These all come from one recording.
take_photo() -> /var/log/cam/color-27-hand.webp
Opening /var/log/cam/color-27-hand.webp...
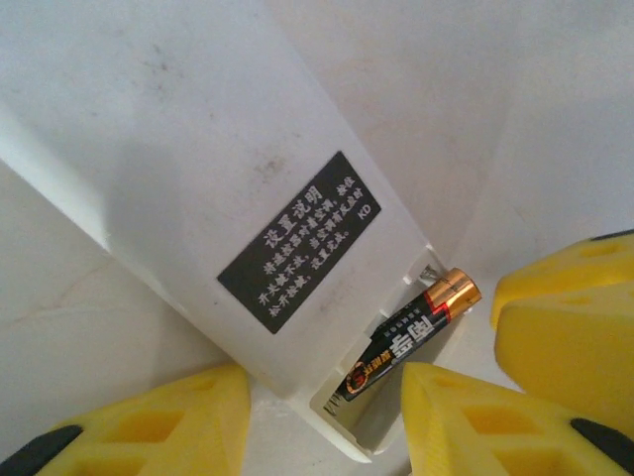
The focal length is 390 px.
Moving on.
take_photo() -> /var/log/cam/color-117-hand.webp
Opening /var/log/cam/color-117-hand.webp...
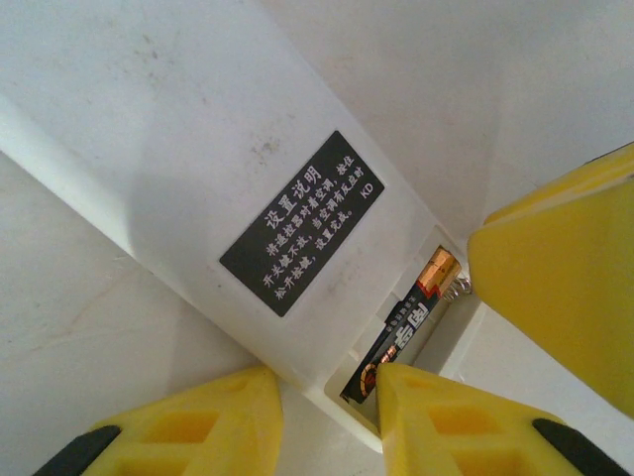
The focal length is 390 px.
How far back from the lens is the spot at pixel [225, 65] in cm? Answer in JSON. {"value_cm": 7.4}
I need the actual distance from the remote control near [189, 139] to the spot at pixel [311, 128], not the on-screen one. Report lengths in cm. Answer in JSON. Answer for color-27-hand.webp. {"value_cm": 2.4}
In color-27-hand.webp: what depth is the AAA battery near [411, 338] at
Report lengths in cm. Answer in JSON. {"value_cm": 9.7}
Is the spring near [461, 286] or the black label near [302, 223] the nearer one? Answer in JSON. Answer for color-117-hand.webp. {"value": "black label"}
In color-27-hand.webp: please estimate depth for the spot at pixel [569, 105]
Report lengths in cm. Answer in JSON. {"value_cm": 16.1}
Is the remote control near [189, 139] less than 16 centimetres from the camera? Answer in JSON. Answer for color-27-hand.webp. {"value": true}
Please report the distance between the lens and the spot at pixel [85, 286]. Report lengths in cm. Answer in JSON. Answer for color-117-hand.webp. {"value_cm": 7.8}
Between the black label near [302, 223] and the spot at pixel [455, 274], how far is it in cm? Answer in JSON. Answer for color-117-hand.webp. {"value_cm": 4.7}
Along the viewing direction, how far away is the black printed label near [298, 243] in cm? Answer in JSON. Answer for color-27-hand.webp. {"value_cm": 7.8}
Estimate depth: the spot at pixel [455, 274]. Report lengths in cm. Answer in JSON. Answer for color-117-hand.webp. {"value_cm": 10.1}
